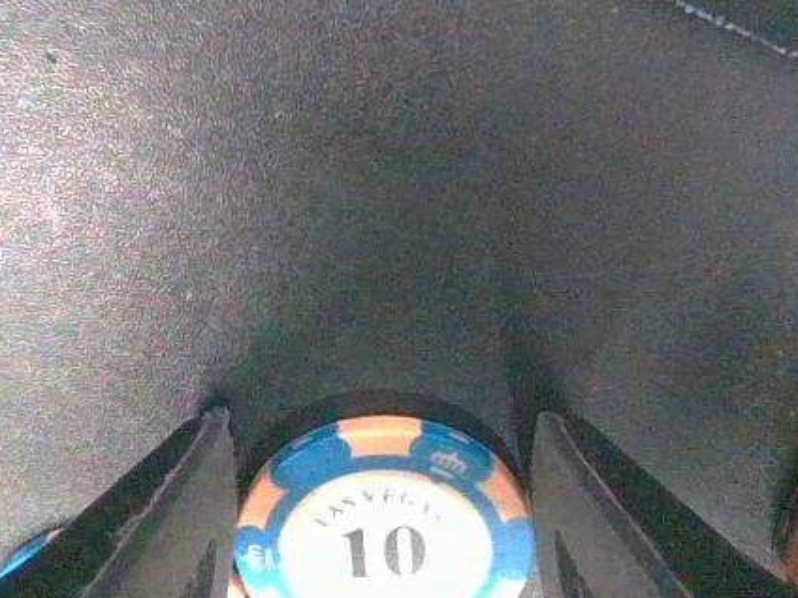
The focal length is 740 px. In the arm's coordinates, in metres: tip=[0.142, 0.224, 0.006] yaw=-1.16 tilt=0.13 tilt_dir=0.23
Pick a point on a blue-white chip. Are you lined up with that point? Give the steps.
Blue-white chip: pixel (384, 533)
Spot straight below the gripper: (384, 454)
Offset right in the picture ≈ -0.001 m
Offset up in the picture ≈ -0.006 m
Picture right, in the arm's axes = (cos(yaw), sin(yaw)) = (cos(-1.16), sin(-1.16)) = (0.399, -0.917)
Picture up, in the arm's axes = (-sin(yaw), cos(yaw)) = (0.917, 0.399)
Move = offset right · picture right + offset up · picture up = -0.001 · (0.399, -0.917) + (-0.006) · (0.917, 0.399) = (-0.006, -0.001) m
Goal = tip + move = (0.142, 0.224) + (-0.006, -0.001) = (0.136, 0.223) m
Distance to move = √((-0.006)² + (-0.001)²) = 0.006 m
Lined up (within 0.02 m)? 0.006 < 0.02, so yes
